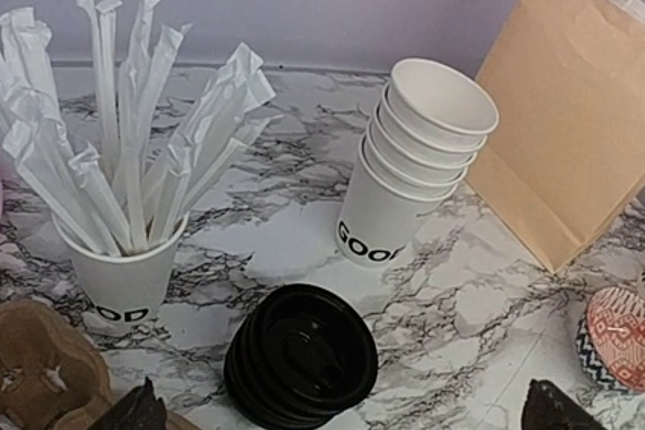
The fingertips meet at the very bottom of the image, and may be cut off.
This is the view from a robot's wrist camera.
The brown bag at (597,85) lies roughly 440 millimetres from the fingertips.
Ignoring sideways offset, the cup at (123,287) is ahead of the fingertips along the gripper's pointing direction by 170 millimetres.
In this image, the cup at (123,287) sits on the gripper's left.
